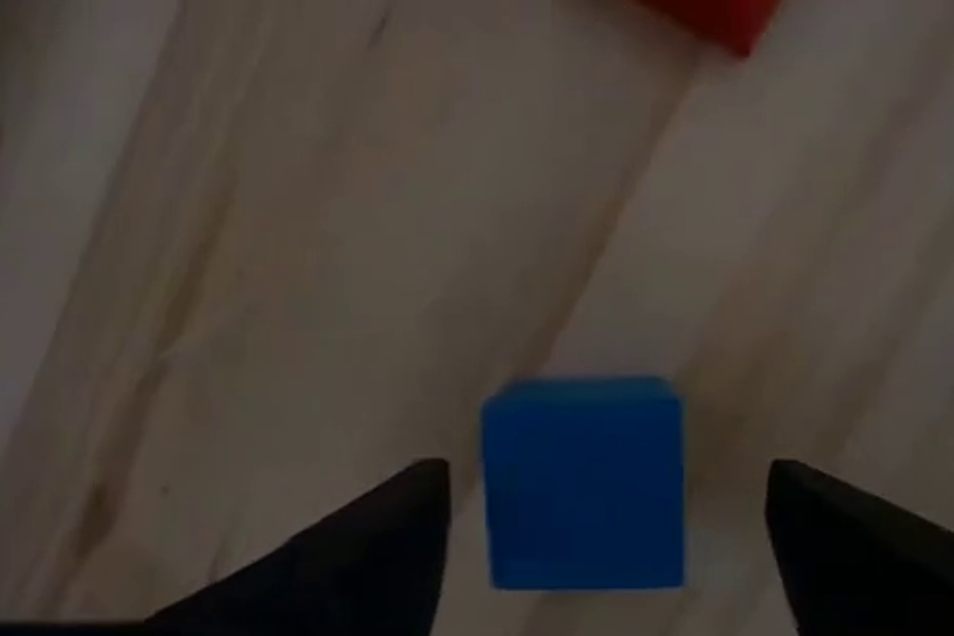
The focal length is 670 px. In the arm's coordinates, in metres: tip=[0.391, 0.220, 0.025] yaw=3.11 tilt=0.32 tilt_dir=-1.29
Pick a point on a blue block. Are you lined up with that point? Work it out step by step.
Blue block: pixel (581, 434)
Where the gripper would land: (617, 494)
Error right in the image ~ -0.004 m
Error up in the image ~ 0.012 m
Image right, in the arm's axes = (cos(yaw), sin(yaw)) = (cos(3.11), sin(3.11)) = (-1.000, 0.032)
Image up, in the arm's axes = (-sin(yaw), cos(yaw)) = (-0.032, -1.000)
Move = error right * image right + error up * image up = -0.004 * (-1.000, 0.032) + 0.012 * (-0.032, -1.000) = (0.004, -0.012) m
Target = tip + move = (0.391, 0.220) + (0.004, -0.012) = (0.395, 0.208) m
Distance to move = sqrt(0.004**2 + (-0.012)**2) = 0.013 m
Lined up (within 0.02 m)? 0.013 < 0.02, so yes
